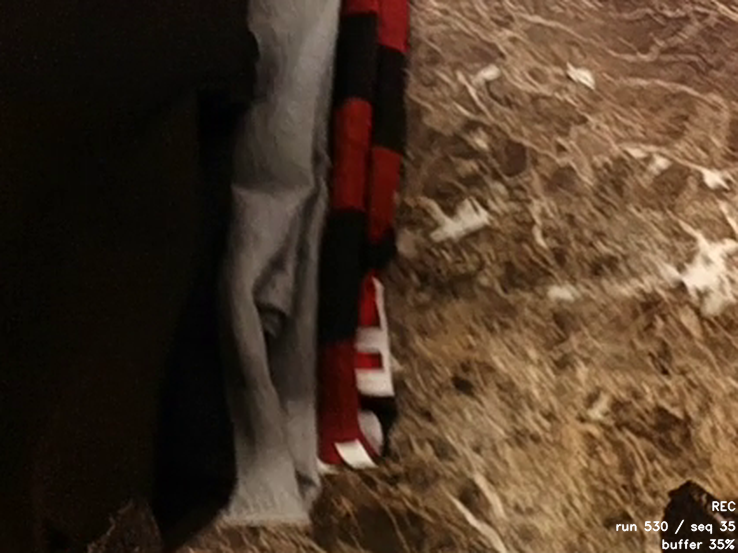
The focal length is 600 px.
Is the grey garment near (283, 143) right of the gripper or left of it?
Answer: Left
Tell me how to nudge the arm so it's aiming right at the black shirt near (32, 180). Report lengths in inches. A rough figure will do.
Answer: 4 inches to the left, 2 inches up
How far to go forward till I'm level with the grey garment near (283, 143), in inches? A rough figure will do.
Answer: 4 inches
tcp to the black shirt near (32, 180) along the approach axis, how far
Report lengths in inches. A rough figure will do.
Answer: 3 inches
